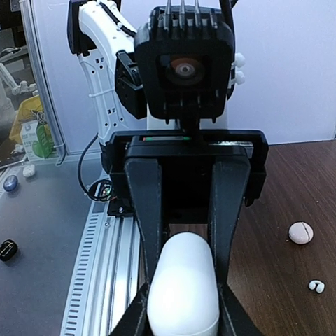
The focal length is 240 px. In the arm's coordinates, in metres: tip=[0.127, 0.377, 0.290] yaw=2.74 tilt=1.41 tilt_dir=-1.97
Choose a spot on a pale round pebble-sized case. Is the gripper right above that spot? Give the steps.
Pale round pebble-sized case: at (301, 232)
Going straight down, the gripper lands at: (184, 293)
Gap right in the image ~ 0.220 m
Gap up in the image ~ 0.230 m
Image right, in the arm's axes = (cos(yaw), sin(yaw)) = (cos(2.74), sin(2.74)) = (-0.920, 0.391)
Image up, in the arm's axes = (-sin(yaw), cos(yaw)) = (-0.391, -0.920)
Move = gap right * image right + gap up * image up = 0.220 * (-0.920, 0.391) + 0.230 * (-0.391, -0.920) = (-0.292, -0.126) m
Goal = tip + move = (0.127, 0.377) + (-0.292, -0.126) = (-0.165, 0.251) m
Length of the move = sqrt((-0.292)**2 + (-0.126)**2) = 0.318 m
Lined up (within 0.02 m)? 0.318 >= 0.02, so no
